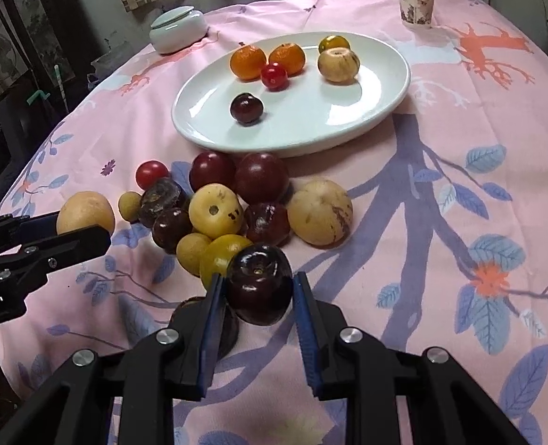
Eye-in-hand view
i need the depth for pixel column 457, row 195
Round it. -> 18 cm.
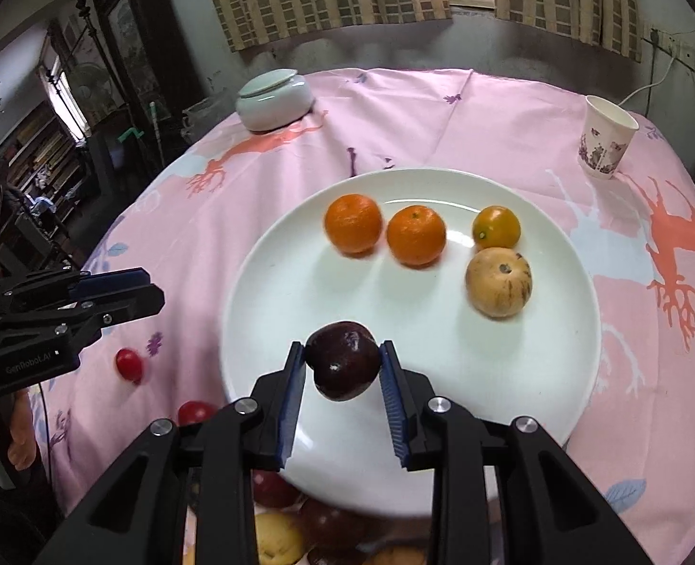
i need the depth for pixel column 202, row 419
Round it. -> 17 cm.
